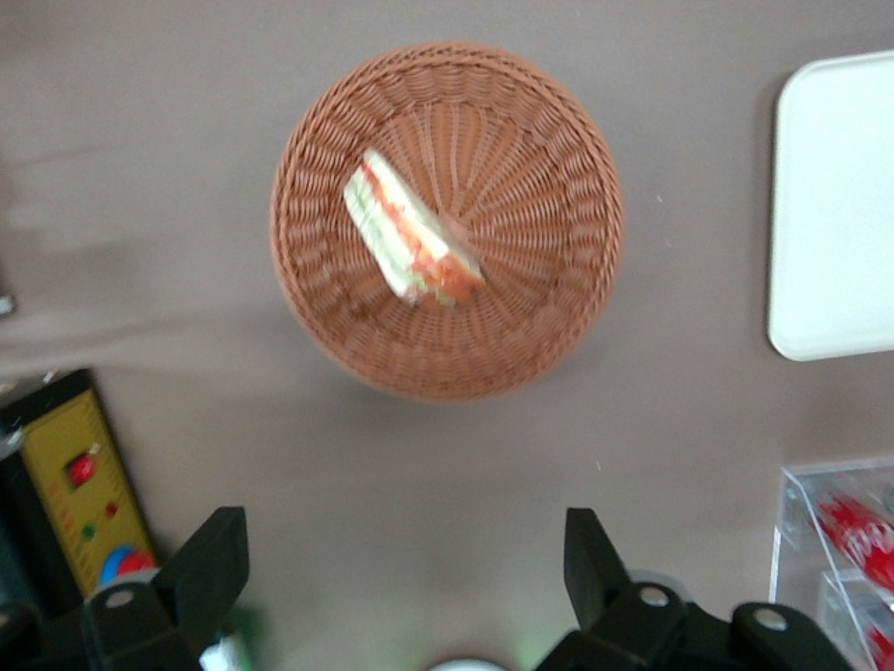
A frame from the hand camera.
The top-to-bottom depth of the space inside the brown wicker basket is 4.3cm.
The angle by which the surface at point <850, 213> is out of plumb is 90°.
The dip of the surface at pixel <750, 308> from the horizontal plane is 0°.
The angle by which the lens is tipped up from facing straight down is 16°.
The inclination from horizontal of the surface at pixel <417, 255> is 7°.
